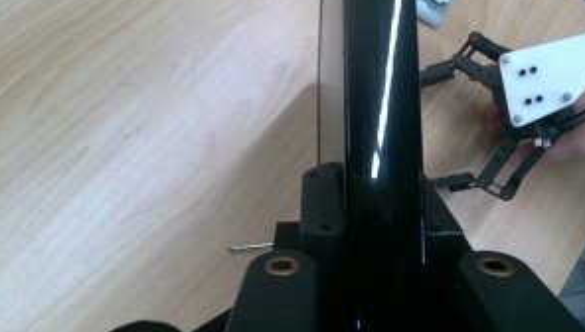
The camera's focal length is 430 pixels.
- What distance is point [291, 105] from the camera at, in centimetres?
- It's roughly 38.0 cm from the lens.
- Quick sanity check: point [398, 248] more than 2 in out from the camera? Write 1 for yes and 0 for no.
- 1
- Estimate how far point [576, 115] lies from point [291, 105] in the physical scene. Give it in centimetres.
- Looks like 22.0 cm.
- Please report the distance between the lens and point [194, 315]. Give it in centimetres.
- That's 32.6 cm.
